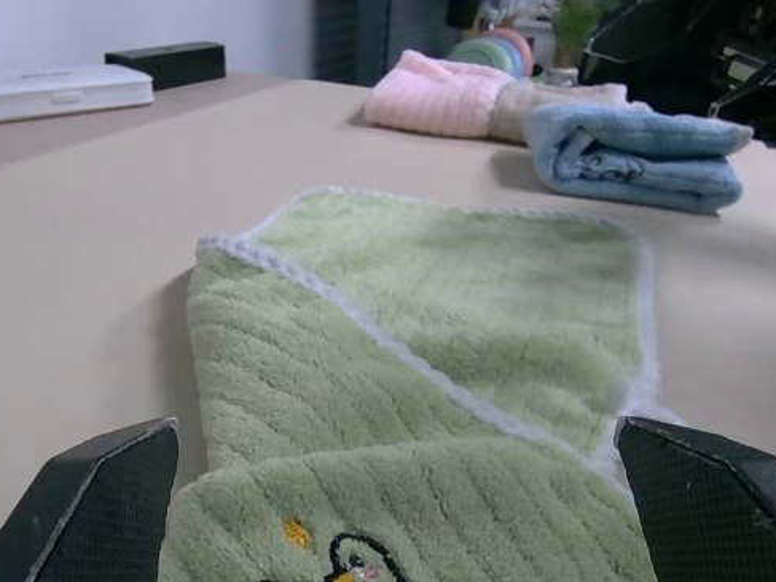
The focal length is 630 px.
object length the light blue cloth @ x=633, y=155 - 15 centimetres
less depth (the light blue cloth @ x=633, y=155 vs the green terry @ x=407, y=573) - the green terry
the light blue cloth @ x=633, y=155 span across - 6 centimetres
